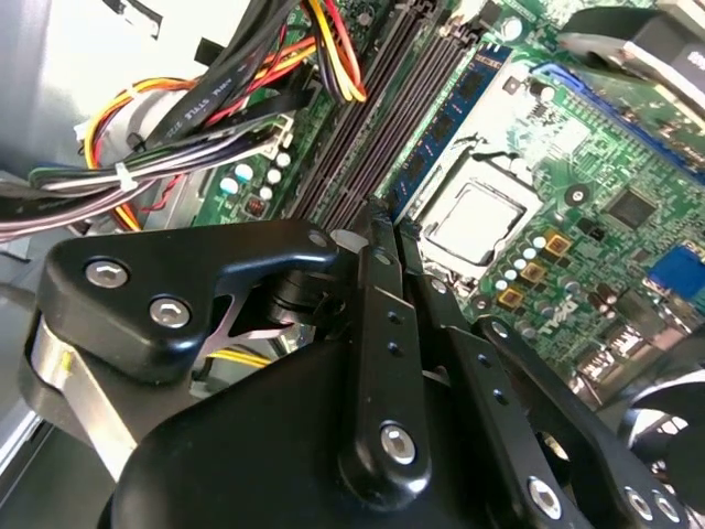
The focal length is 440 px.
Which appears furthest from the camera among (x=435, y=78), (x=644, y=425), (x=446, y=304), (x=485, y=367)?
(x=644, y=425)

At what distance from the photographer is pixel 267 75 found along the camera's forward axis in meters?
0.130

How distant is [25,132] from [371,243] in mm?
184

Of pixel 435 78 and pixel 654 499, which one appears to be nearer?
pixel 654 499

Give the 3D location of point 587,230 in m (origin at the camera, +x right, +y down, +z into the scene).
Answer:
(0.119, -0.016, 0.217)

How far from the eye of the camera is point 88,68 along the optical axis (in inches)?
7.63

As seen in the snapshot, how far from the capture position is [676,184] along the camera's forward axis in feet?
0.684

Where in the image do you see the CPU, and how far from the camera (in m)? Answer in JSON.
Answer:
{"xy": [474, 222], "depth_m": 0.210}

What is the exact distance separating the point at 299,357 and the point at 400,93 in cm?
13.7

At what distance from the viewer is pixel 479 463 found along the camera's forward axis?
7.2cm

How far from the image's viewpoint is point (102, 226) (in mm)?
186

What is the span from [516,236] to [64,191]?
18.8 cm

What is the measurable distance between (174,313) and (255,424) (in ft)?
0.074

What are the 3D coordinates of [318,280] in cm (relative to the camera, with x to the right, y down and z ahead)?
(-0.8, 0.5, 10.9)

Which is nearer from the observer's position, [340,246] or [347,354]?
[347,354]

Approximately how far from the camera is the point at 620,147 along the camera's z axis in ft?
0.651

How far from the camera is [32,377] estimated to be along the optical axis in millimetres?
77

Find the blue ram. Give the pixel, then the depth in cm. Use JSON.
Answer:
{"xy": [453, 109], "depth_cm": 16.8}

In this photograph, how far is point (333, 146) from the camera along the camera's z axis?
18.9 cm
